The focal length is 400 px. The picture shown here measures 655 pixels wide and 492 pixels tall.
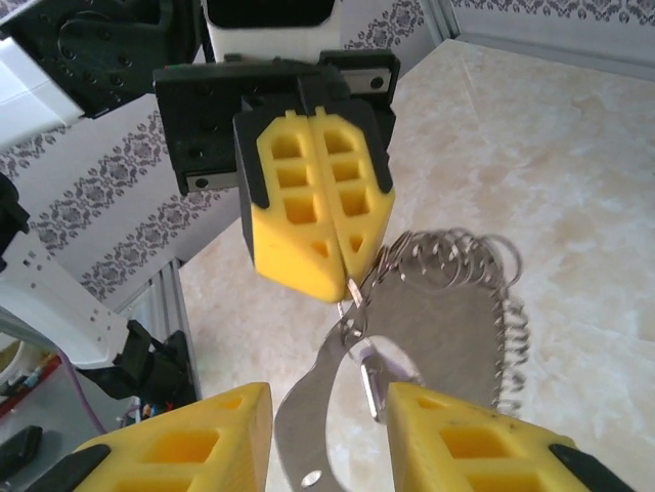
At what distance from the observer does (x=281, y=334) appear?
0.559 m

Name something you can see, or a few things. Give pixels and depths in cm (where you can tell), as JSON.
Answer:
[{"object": "keyring", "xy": [507, 338]}, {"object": "bench", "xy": [573, 154], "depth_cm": 47.4}, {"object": "key", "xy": [303, 420]}]

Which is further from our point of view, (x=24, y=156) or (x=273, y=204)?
(x=24, y=156)

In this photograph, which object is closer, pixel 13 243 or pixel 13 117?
pixel 13 117

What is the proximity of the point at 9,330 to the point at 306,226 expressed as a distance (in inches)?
32.16

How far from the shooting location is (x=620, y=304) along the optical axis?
358 mm

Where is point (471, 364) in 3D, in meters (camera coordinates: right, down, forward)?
(0.054, 0.043, 0.151)

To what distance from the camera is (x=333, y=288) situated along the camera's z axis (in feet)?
0.424

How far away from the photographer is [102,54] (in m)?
0.203

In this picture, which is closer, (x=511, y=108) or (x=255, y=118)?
(x=255, y=118)

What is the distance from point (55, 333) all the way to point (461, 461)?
0.498 m

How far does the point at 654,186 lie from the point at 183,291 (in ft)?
2.350

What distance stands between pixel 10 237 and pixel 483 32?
0.786 m

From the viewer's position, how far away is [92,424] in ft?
2.205

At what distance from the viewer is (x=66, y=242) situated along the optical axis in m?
0.749

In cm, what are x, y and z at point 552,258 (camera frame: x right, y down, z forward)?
(23.3, 0.9, 41.6)

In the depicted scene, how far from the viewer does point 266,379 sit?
527 millimetres

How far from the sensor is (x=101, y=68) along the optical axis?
20.8cm
